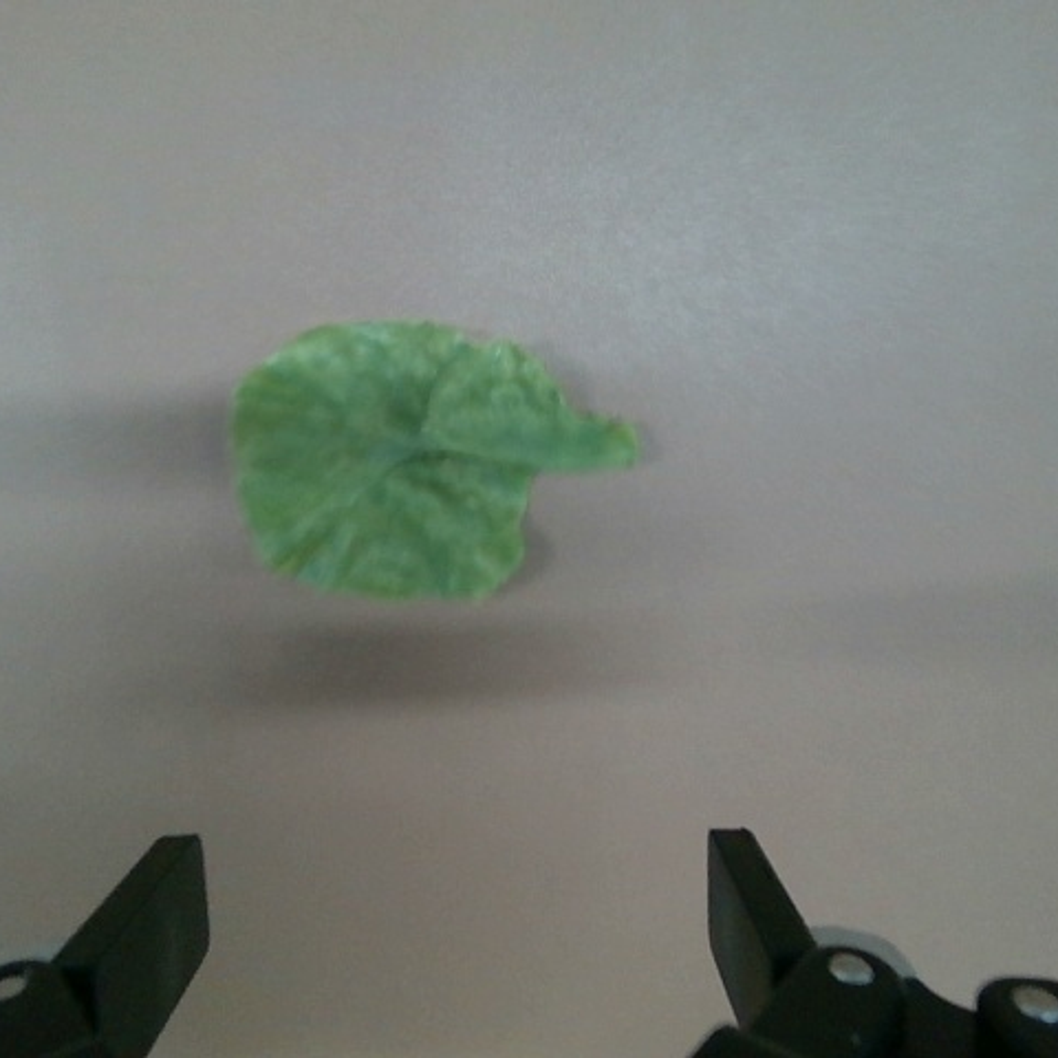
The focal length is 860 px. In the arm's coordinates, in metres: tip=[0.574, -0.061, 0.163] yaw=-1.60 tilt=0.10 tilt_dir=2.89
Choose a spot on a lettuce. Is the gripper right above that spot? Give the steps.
Lettuce: pixel (389, 472)
Where the gripper would land: (491, 593)
Gap right in the picture ≈ -0.038 m
Gap up in the picture ≈ 0.047 m
Picture right, in the arm's axes = (cos(yaw), sin(yaw)) = (cos(-1.60), sin(-1.60)) = (-0.029, -1.000)
Picture up, in the arm's axes = (-sin(yaw), cos(yaw)) = (1.000, -0.029)
Move = gap right × picture right + gap up × picture up = -0.038 × (-0.029, -1.000) + 0.047 × (1.000, -0.029) = (0.048, 0.037) m
New position = tip + move = (0.574, -0.061) + (0.048, 0.037) = (0.622, -0.024) m
Length of the move = √(0.048² + 0.037²) = 0.061 m
Lined up (within 0.02 m)? 0.061 ≥ 0.02, so no
